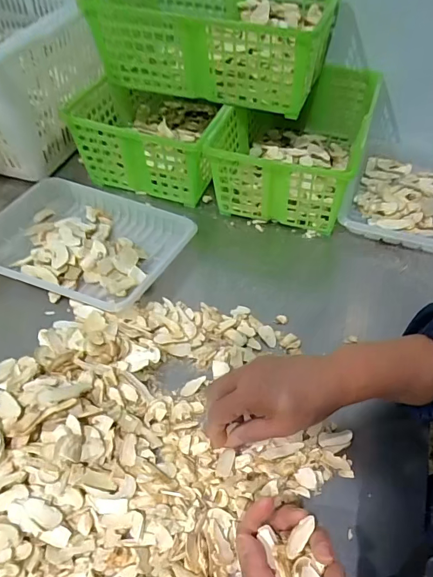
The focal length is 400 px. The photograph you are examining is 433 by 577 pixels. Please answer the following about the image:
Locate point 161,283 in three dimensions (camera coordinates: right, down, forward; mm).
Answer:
(-71, 6, 588)

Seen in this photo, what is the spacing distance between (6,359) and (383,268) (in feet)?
1.707

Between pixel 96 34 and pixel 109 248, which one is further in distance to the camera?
pixel 96 34

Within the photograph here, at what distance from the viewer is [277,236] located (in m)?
0.673

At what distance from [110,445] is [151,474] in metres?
0.050

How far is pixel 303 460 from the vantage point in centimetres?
38.1

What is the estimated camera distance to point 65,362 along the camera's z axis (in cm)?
45.6

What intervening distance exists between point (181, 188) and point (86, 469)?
0.473 meters

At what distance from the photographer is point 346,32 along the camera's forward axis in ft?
2.637

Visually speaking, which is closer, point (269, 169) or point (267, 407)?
point (267, 407)

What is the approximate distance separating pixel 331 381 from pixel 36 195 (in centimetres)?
56.2

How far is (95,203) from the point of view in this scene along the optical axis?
0.717 metres

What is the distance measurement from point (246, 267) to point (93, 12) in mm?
431

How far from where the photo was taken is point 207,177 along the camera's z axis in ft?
2.451

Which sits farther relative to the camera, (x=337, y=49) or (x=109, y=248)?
(x=337, y=49)

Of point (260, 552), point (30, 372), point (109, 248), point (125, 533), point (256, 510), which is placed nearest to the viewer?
point (260, 552)

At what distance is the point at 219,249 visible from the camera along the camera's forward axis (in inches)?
25.56

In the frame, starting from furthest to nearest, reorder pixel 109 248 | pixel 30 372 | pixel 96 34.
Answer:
pixel 96 34
pixel 109 248
pixel 30 372

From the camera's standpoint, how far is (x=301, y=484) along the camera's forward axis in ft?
1.196

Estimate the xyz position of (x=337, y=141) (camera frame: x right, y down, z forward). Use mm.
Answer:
(245, -264, 874)

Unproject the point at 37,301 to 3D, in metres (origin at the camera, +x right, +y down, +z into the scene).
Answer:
(-0.228, 0.030, 0.567)

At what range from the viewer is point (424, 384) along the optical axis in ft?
1.110

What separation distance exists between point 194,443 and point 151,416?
2.29 inches
